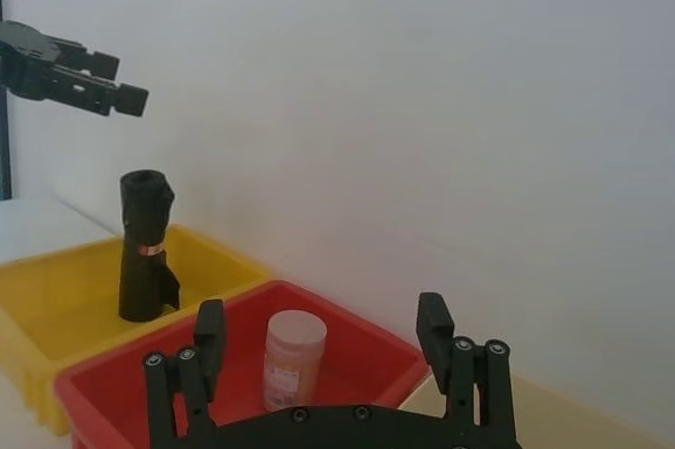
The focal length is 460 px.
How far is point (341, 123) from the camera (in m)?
0.438
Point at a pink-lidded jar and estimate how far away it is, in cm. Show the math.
Location: (294, 344)
Edges: (266, 359), (319, 364)
Span in the image = √((319 - 266)² + (364 - 359)²) = 53 px
True span ≈ 4.4 cm
Distance = focal length · true span / span in the image = 460 · 4.4 / 53 = 38.2 cm
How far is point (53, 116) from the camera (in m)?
0.742
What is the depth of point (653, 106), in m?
0.295
